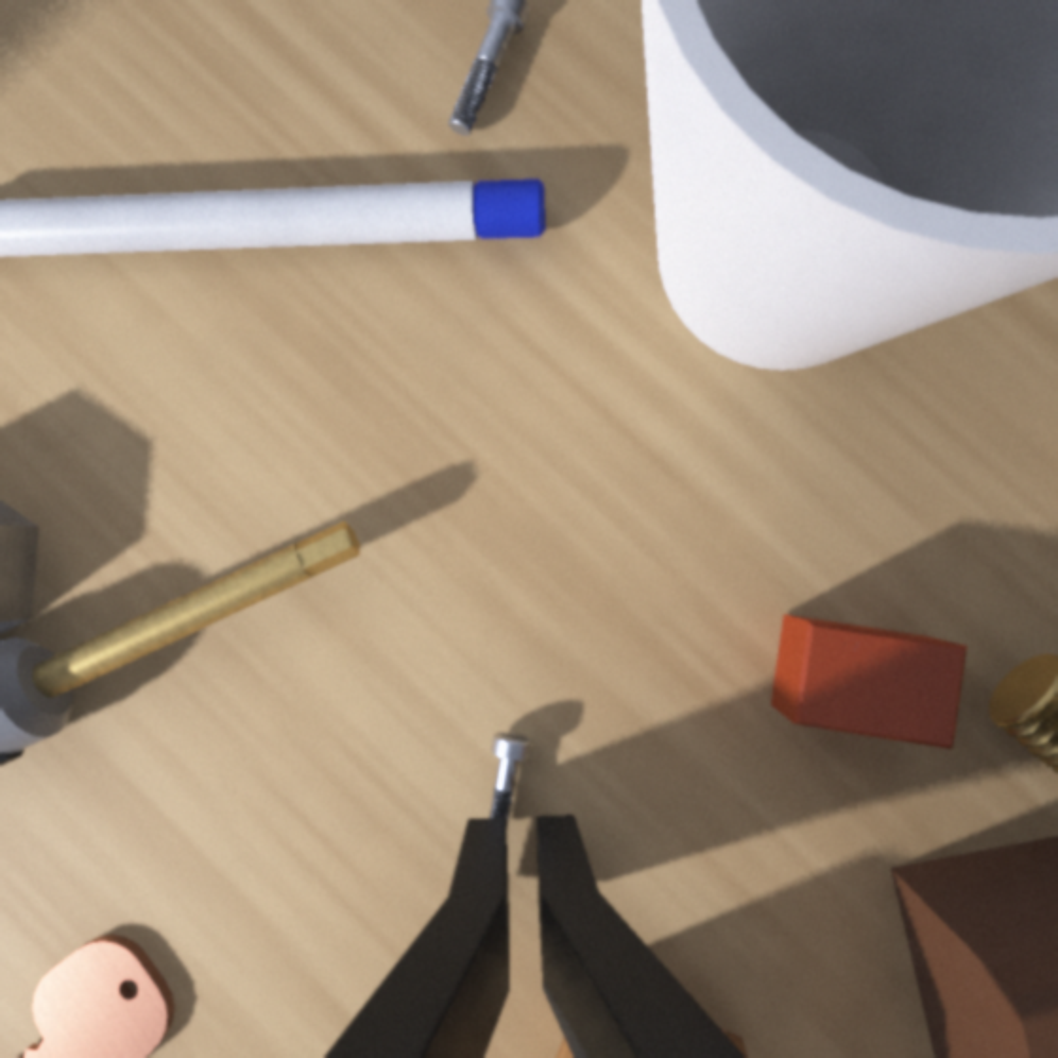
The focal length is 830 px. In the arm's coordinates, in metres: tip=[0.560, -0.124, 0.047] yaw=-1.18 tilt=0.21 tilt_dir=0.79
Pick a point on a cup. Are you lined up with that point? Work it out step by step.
Cup: pixel (883, 110)
Spot straight below the gripper: (524, 849)
Gap right in the picture ≈ 0.067 m
Gap up in the picture ≈ 0.132 m
Picture right, in the arm's axes = (cos(yaw), sin(yaw)) = (cos(-1.18), sin(-1.18)) = (0.381, -0.925)
Picture up, in the arm's axes = (-sin(yaw), cos(yaw)) = (0.925, 0.381)
Move = gap right × picture right + gap up × picture up = 0.067 × (0.381, -0.925) + 0.132 × (0.925, 0.381) = (0.148, -0.012) m
Goal = tip + move = (0.560, -0.124) + (0.148, -0.012) = (0.708, -0.136) m
Length of the move = √(0.148² + (-0.012)²) = 0.148 m
Lined up (within 0.02 m)? 0.148 ≥ 0.02, so no
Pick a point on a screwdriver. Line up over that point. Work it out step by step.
Screwdriver: pixel (51, 679)
Spot straight below the gripper: (524, 849)
Gap right in the picture ≈ -0.085 m
Gap up in the picture ≈ 0.036 m
Picture right, in the arm's axes = (cos(yaw), sin(yaw)) = (cos(-1.18), sin(-1.18)) = (0.381, -0.925)
Picture up, in the arm's axes = (-sin(yaw), cos(yaw)) = (0.925, 0.381)
Move = gap right × picture right + gap up × picture up = -0.085 × (0.381, -0.925) + 0.036 × (0.925, 0.381) = (0.001, 0.092) m
Goal = tip + move = (0.560, -0.124) + (0.001, 0.092) = (0.561, -0.032) m
Length of the move = √(0.001² + 0.092²) = 0.092 m
Lined up before moving (within 0.02 m)? 0.092 ≥ 0.02, so no
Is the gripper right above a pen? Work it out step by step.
Pen: pixel (274, 218)
Spot straight below the gripper: (524, 849)
Gap right in the picture ≈ -0.043 m
Gap up in the picture ≈ 0.122 m
Picture right, in the arm's axes = (cos(yaw), sin(yaw)) = (cos(-1.18), sin(-1.18)) = (0.381, -0.925)
Picture up, in the arm's axes = (-sin(yaw), cos(yaw)) = (0.925, 0.381)
Move = gap right × picture right + gap up × picture up = -0.043 × (0.381, -0.925) + 0.122 × (0.925, 0.381) = (0.096, 0.086) m
Goal = tip + move = (0.560, -0.124) + (0.096, 0.086) = (0.656, -0.038) m
Length of the move = √(0.096² + 0.086²) = 0.129 m
Lined up (within 0.02 m)? 0.129 ≥ 0.02, so no
